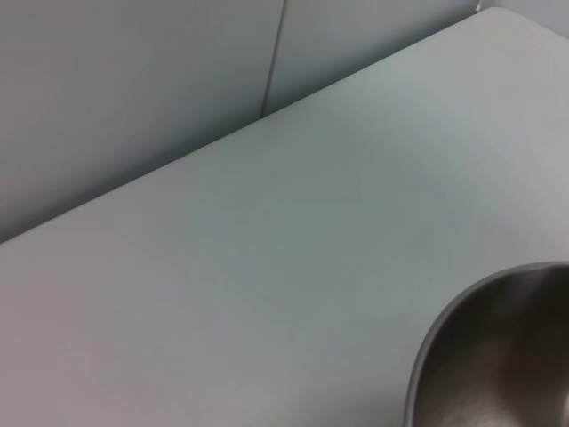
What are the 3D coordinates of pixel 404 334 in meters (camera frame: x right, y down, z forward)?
(0.071, 0.067, 0.307)

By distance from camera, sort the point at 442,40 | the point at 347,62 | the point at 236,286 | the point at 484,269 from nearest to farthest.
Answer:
the point at 236,286
the point at 484,269
the point at 347,62
the point at 442,40

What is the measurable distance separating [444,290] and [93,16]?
24.9 cm

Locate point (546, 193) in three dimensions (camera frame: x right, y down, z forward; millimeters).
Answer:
(204, -17, 416)

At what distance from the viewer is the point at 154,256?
31.3 cm

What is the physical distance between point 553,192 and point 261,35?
250mm

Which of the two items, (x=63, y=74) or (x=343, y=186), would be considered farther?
(x=343, y=186)

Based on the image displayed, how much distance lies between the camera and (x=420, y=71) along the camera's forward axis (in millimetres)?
505

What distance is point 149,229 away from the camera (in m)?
0.325

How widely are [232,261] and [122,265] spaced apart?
62 mm

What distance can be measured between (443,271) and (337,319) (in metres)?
0.084

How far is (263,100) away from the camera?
0.433m

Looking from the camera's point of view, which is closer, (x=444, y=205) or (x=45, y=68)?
(x=45, y=68)

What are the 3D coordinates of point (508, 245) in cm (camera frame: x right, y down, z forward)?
(15.6, 2.0, 37.0)

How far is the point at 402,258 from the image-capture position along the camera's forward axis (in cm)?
34.6

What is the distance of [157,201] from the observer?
340mm

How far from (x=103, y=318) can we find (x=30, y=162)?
0.312ft

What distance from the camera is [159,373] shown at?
268 mm

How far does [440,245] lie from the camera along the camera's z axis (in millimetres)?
360

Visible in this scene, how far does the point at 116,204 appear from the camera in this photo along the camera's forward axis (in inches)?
13.06

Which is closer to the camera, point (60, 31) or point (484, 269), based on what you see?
point (60, 31)

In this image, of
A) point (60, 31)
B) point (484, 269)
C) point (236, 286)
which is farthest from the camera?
point (484, 269)

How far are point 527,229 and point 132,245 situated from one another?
270 millimetres
